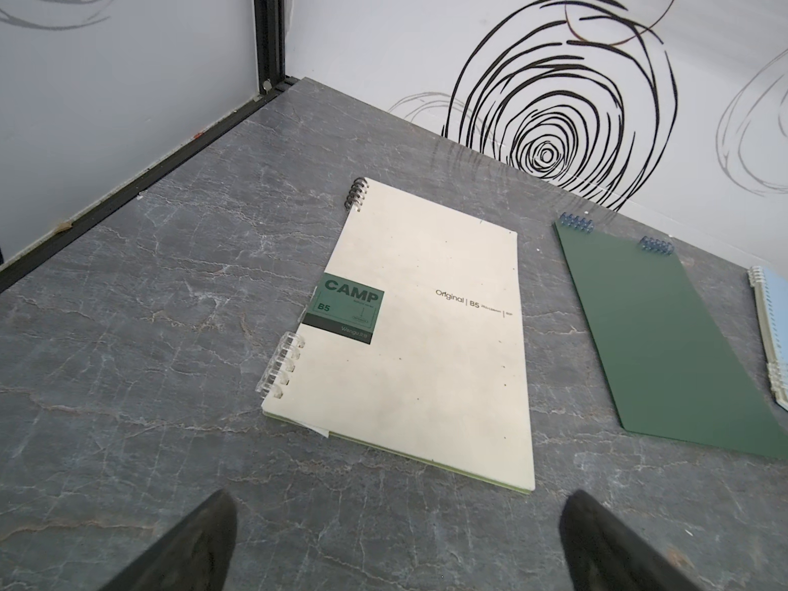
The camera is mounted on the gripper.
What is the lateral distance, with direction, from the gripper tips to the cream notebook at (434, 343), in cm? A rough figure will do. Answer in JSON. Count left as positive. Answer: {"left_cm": -3}
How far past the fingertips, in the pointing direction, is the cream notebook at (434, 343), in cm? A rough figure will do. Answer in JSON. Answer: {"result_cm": 17}
